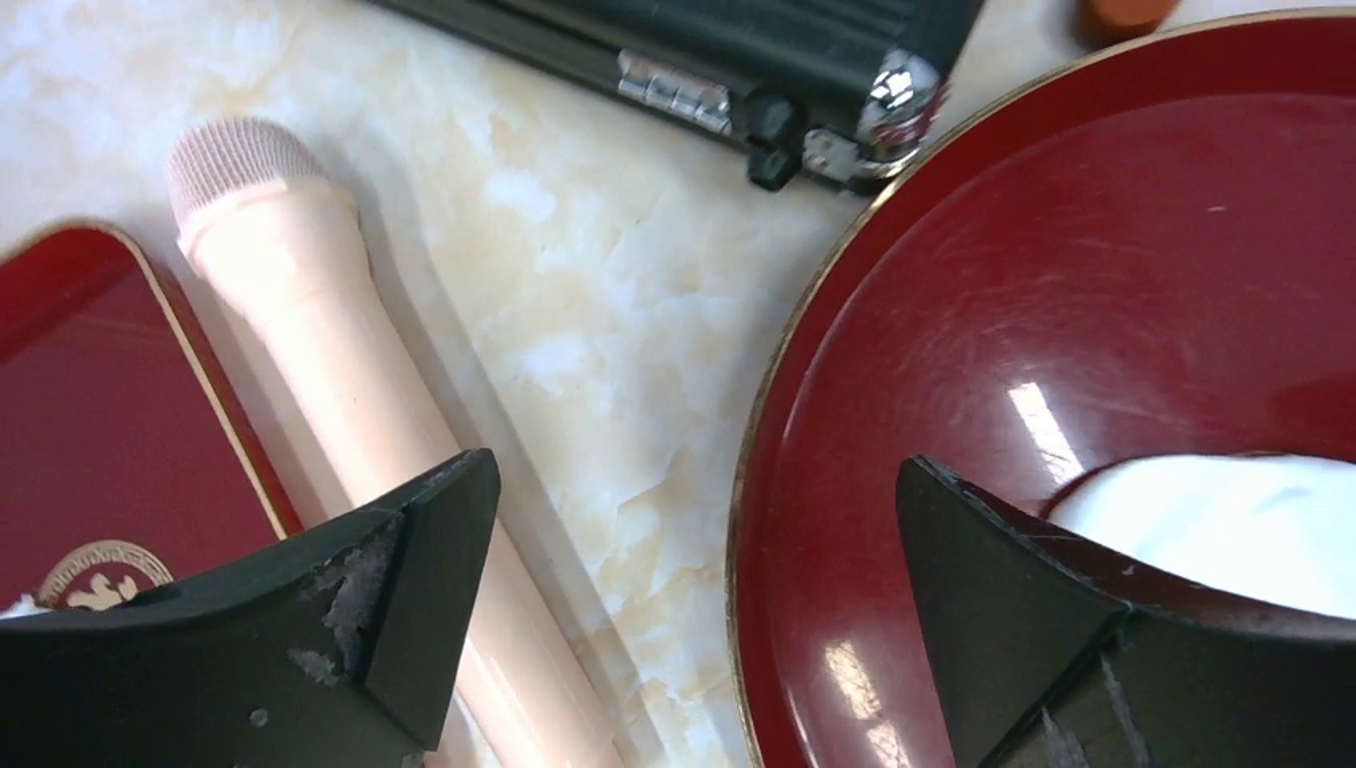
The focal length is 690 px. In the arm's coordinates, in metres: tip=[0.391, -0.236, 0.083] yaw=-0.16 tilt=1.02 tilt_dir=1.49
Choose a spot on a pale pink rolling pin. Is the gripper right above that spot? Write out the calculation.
Pale pink rolling pin: at (271, 239)
Where the gripper would land: (714, 477)
Offset right in the image ≈ -0.121 m
Offset up in the image ≈ 0.065 m
Image right, in the arm's axes = (cos(yaw), sin(yaw)) = (cos(-0.16), sin(-0.16)) = (0.987, -0.159)
Image up, in the arm's axes = (-sin(yaw), cos(yaw)) = (0.159, 0.987)
Move = offset right × image right + offset up × image up = -0.121 × (0.987, -0.159) + 0.065 × (0.159, 0.987) = (-0.109, 0.083) m
Goal = tip + move = (0.391, -0.236) + (-0.109, 0.083) = (0.282, -0.153) m
Distance to move = √((-0.109)² + 0.083²) = 0.137 m
Lined up (within 0.02 m)? 0.137 ≥ 0.02, so no
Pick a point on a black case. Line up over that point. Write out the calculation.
Black case: at (806, 79)
Where the gripper would land: (714, 477)
Offset right in the image ≈ 0.027 m
Offset up in the image ≈ 0.090 m
Image right, in the arm's axes = (cos(yaw), sin(yaw)) = (cos(-0.16), sin(-0.16)) = (0.987, -0.159)
Image up, in the arm's axes = (-sin(yaw), cos(yaw)) = (0.159, 0.987)
Move = offset right × image right + offset up × image up = 0.027 × (0.987, -0.159) + 0.090 × (0.159, 0.987) = (0.041, 0.085) m
Goal = tip + move = (0.391, -0.236) + (0.041, 0.085) = (0.432, -0.151) m
Distance to move = √(0.041² + 0.085²) = 0.094 m
Lined up already (within 0.02 m)? 0.094 ≥ 0.02, so no
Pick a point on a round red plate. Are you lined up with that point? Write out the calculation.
Round red plate: at (1080, 304)
Where the gripper would land: (714, 477)
Offset right in the image ≈ 0.109 m
Offset up in the image ≈ 0.051 m
Image right, in the arm's axes = (cos(yaw), sin(yaw)) = (cos(-0.16), sin(-0.16)) = (0.987, -0.159)
Image up, in the arm's axes = (-sin(yaw), cos(yaw)) = (0.159, 0.987)
Move = offset right × image right + offset up × image up = 0.109 × (0.987, -0.159) + 0.051 × (0.159, 0.987) = (0.116, 0.033) m
Goal = tip + move = (0.391, -0.236) + (0.116, 0.033) = (0.507, -0.203) m
Distance to move = √(0.116² + 0.033²) = 0.121 m
Lined up (within 0.02 m)? 0.121 ≥ 0.02, so no
